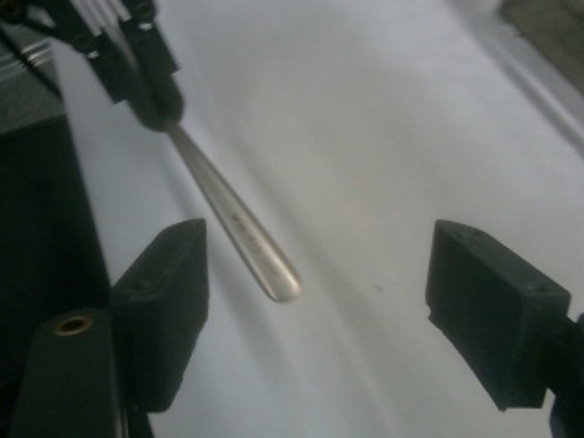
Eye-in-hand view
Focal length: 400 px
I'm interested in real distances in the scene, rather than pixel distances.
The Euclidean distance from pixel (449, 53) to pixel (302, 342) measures 18.4 cm.
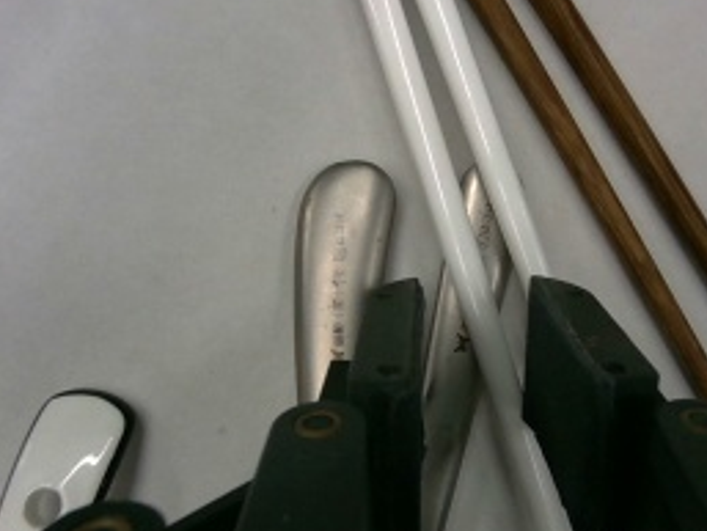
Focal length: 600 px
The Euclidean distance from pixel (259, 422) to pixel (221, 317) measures 2.2 cm.
